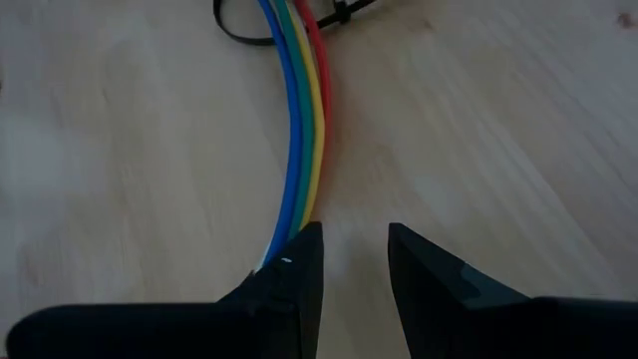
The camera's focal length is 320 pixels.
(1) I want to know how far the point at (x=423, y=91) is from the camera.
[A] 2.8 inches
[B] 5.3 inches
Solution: B
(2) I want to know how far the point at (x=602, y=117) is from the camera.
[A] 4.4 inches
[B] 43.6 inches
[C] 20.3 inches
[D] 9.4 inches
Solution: A
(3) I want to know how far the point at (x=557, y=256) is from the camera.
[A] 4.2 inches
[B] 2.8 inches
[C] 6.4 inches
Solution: A
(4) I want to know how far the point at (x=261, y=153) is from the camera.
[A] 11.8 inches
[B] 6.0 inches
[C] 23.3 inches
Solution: B
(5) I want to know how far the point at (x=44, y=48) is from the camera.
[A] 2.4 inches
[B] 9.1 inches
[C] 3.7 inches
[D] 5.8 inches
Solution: B
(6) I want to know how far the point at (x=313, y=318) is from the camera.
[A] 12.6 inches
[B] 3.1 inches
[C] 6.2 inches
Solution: B
